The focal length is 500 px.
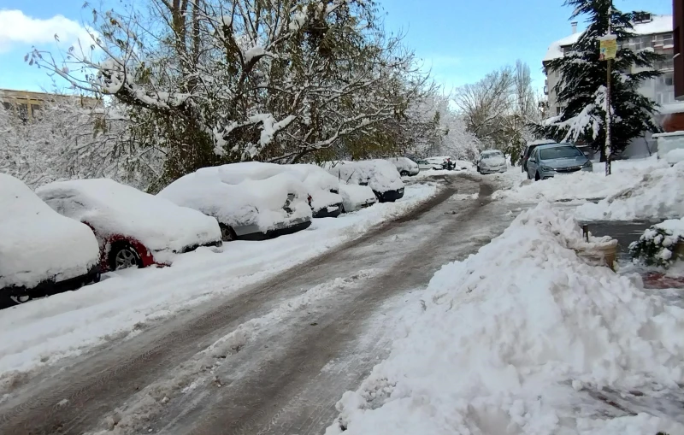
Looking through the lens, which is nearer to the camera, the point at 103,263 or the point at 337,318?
the point at 337,318

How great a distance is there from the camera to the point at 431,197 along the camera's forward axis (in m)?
18.6

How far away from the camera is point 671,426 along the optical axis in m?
2.74

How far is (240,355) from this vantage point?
4.45 meters

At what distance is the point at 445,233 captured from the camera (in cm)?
1023

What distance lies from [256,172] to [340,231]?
7.51 feet

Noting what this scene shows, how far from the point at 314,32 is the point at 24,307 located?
15118 mm

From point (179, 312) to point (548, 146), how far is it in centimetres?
1777

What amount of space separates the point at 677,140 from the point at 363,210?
37.1ft

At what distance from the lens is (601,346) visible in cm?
351

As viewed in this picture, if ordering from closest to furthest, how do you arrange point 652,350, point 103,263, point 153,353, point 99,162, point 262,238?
1. point 652,350
2. point 153,353
3. point 103,263
4. point 262,238
5. point 99,162

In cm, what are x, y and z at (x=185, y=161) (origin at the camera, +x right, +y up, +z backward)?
(-534, 190, -1717)

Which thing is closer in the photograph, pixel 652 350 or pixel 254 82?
pixel 652 350

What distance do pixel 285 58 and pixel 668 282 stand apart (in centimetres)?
1451

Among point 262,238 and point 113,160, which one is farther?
point 113,160

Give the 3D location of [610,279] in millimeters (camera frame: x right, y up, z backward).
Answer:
(2428, -565, -4547)

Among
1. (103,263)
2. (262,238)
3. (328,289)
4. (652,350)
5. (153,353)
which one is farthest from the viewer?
(262,238)

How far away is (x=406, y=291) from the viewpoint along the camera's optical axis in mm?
6129

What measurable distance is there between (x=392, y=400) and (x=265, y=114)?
14.7 m

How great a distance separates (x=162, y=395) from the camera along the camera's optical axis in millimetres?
3775

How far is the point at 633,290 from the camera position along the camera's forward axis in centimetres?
420

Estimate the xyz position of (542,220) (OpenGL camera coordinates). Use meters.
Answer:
(2.54, -0.04, -6.36)

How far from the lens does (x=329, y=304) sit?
19.2 ft
